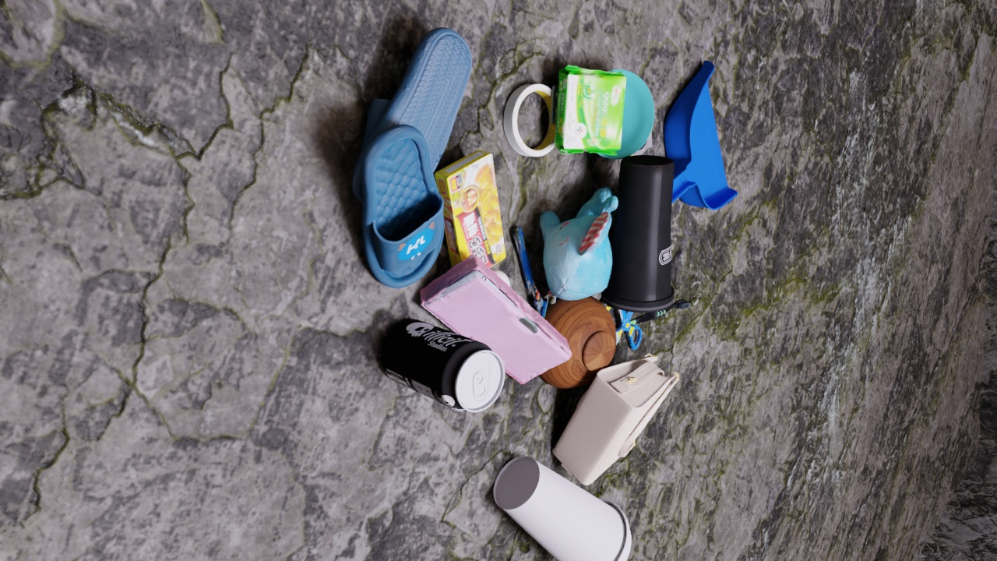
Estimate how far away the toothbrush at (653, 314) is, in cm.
122.0
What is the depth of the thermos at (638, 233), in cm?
101.9
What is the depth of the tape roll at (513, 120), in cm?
94.7
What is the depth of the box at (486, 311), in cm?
93.2
